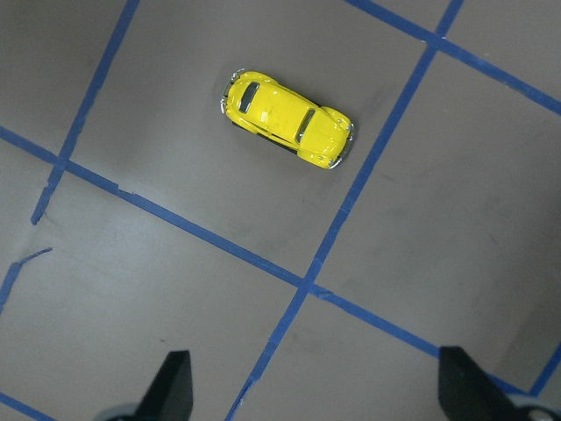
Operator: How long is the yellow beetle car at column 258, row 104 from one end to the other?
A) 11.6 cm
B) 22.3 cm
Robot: A
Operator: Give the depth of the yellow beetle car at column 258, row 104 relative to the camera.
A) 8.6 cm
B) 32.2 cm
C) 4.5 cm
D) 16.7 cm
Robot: B
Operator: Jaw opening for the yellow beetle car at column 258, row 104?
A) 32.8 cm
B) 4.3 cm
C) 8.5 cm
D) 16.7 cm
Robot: B
